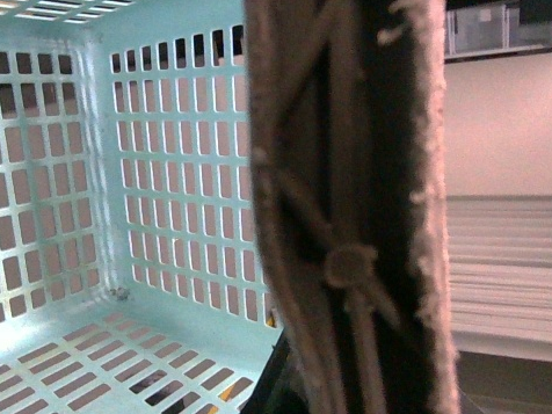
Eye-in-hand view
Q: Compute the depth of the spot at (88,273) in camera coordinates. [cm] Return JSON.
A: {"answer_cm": 35.1}
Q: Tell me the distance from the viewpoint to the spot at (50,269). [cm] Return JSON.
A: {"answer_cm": 32.7}
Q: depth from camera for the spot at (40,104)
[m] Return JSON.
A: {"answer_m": 0.302}
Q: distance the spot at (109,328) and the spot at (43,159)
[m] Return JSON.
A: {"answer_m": 0.125}
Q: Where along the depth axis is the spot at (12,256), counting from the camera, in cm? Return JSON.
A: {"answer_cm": 30.9}
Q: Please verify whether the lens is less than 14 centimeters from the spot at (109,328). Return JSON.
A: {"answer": false}
